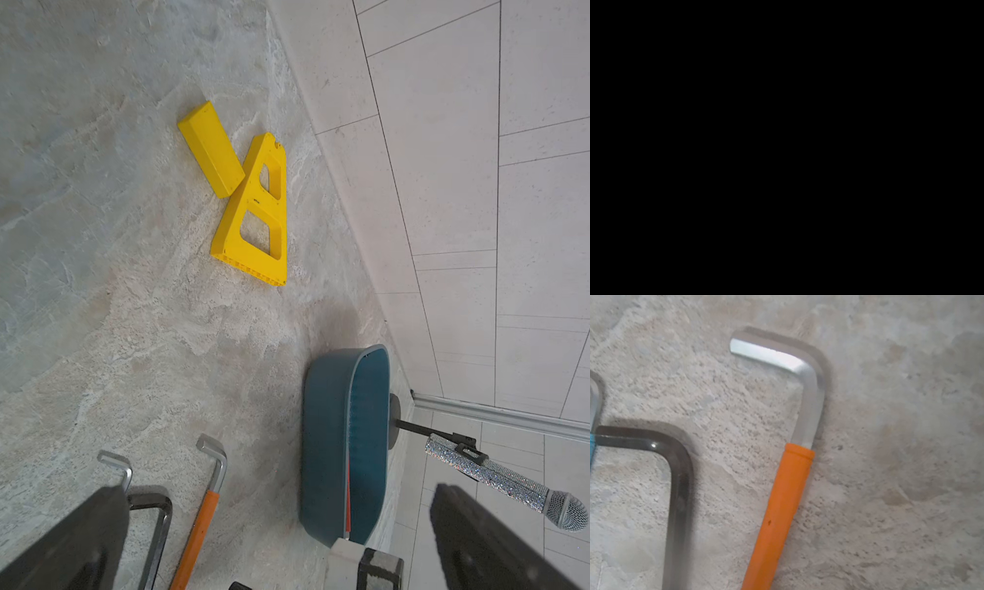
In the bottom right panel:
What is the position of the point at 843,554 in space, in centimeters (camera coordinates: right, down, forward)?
(2.2, 4.2, 12.2)

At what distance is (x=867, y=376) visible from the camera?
128mm

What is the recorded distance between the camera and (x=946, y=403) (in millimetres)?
124

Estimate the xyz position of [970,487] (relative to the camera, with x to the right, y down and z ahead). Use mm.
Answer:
(67, 16, 120)

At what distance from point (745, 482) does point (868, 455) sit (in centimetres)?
5.0

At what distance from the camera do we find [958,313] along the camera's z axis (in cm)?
12.7

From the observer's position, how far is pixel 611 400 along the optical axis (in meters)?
0.138

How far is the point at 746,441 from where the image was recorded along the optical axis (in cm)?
13.0

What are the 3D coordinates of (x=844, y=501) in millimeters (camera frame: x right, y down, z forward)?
(22, 22, 124)

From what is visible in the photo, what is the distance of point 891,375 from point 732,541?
0.088 m

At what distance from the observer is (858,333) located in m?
0.129

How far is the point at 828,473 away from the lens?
0.411 feet

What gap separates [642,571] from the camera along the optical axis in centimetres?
12.9

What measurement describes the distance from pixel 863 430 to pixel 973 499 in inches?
1.83

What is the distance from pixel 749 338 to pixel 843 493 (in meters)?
0.070

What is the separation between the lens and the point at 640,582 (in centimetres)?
12.8

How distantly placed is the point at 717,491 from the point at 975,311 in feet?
0.380
